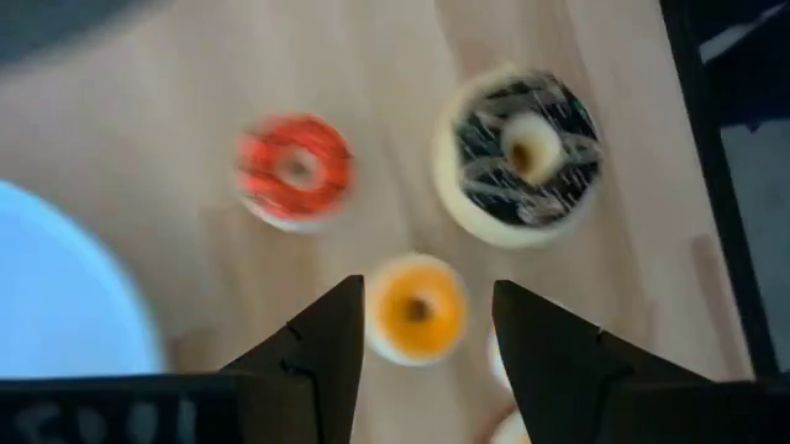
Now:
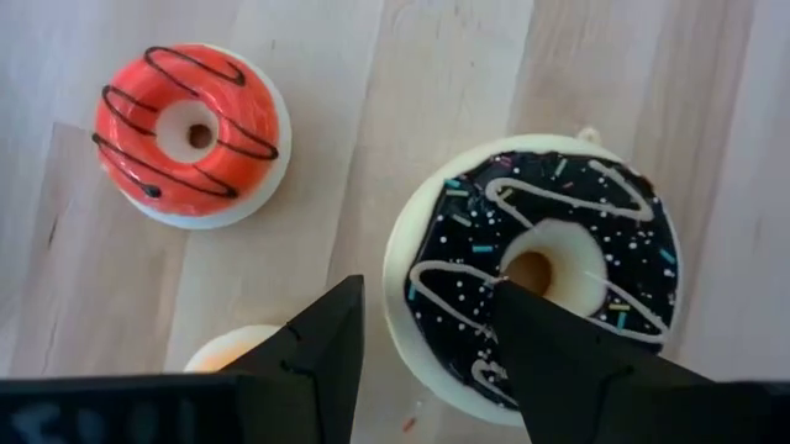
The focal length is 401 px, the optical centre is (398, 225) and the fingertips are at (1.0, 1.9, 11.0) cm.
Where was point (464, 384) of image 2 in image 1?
[519, 225]
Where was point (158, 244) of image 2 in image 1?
[298, 249]
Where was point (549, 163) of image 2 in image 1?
[495, 87]
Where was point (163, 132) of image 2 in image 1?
[280, 171]
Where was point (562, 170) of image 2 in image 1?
[503, 87]
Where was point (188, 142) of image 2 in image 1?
[294, 172]
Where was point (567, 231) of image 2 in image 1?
[524, 118]
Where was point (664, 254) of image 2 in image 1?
[577, 107]
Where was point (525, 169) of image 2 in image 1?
[485, 96]
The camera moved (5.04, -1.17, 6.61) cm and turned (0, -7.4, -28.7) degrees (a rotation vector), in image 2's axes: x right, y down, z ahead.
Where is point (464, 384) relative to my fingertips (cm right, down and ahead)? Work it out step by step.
Match in image 1: (519, 225)
Lens distortion: small
Corrected for the turn = (519, 225) rotated by (0, 7.4, 28.7) degrees = (560, 299)
Disparity in x = 560 - 464 = 96 px
Pixels from centre = 560 - 398 = 162 px
Depth = (focal length * move right - pixels from centre * move ahead) / disparity = (401 * 5.04 - 162 * 6.61) / 96 = (2021.04 - 1070.82) / 96 = 950.22 / 96 = 9.9 cm
Right of the camera = (x - centre x) * depth / focal length = (464 - 398) * 9.9 / 401 = 1.6 cm
Down from the camera = (y - centre y) * depth / focal length = (384 - 225) * 9.9 / 401 = 3.9 cm
Offset = (right, down, depth) - fingertips = (1.6, 3.9, 9.9) - (1.0, 1.9, 11.0) = (0.6, 2.0, -1.1) cm
Between the fingers? maybe
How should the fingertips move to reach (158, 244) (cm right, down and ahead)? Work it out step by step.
Match in image 1: (298, 249)
Lens distortion: small
Corrected for the turn = (298, 249) rotated by (0, 7.4, 28.7) degrees = (350, 211)
Disparity in x = 350 - 158 = 192 px
Pixels from centre = 350 - 398 = -48 px
Depth = (focal length * move right - pixels from centre * move ahead) / disparity = (401 * 5.04 - (-48) * 6.61) / 192 = (2021.04 - (-317.28)) / 192 = 2338.32 / 192 = 12.2 cm
Right of the camera = (x - centre x) * depth / focal length = (158 - 398) * 12.2 / 401 = -7.3 cm
Down from the camera = (y - centre y) * depth / focal length = (244 - 225) * 12.2 / 401 = 0.6 cm
Offset = (right, down, depth) - fingertips = (-7.3, 0.6, 12.2) - (1.0, 1.9, 11.0) = (-8.3, -1.3, 1.2) cm
Between the fingers? no
